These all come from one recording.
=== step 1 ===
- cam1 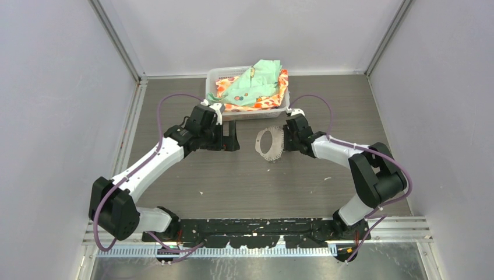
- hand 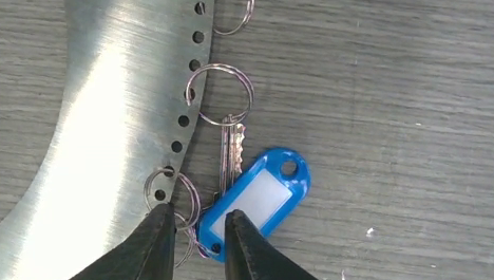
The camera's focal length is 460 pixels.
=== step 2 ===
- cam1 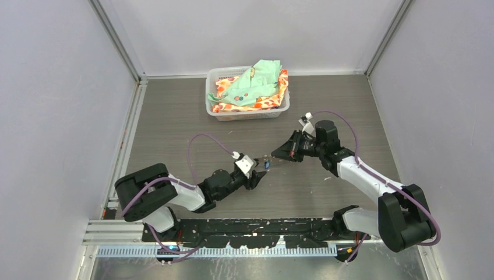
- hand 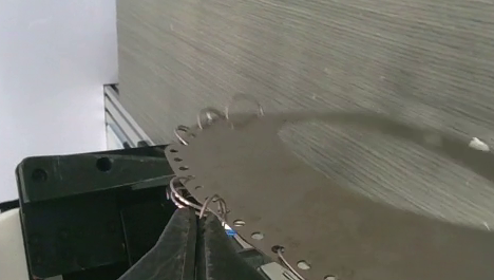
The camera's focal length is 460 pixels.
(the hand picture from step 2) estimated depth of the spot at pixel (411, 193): 0.253 m.
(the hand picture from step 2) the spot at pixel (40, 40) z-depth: 0.723 m.
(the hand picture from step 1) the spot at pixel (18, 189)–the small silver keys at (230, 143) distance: 0.084 m.
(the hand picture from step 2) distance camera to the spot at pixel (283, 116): 0.346 m.
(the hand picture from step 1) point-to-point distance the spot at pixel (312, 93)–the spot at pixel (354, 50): 0.020 m.
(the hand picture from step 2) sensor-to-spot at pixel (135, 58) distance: 0.631 m.
